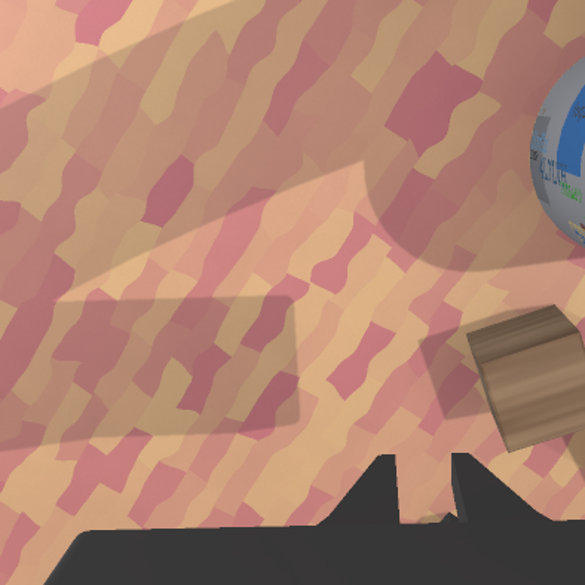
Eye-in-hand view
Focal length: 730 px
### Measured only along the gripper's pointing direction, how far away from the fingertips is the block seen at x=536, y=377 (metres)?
About 0.073 m along the axis.

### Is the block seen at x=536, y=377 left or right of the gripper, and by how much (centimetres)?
Approximately 4.3 cm right.

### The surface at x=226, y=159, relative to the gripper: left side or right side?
I'm going with left.

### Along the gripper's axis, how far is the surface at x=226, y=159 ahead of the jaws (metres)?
It's 0.105 m.

